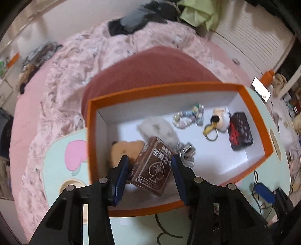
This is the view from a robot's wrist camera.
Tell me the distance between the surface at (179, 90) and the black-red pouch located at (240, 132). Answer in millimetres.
119 millimetres.

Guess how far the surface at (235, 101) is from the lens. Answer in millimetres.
172 millimetres.

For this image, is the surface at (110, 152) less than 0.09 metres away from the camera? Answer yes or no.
No.

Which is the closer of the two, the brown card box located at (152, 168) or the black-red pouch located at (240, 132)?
The brown card box.

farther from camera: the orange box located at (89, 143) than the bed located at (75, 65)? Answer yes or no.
No.

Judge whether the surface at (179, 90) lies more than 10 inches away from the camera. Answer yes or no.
No.

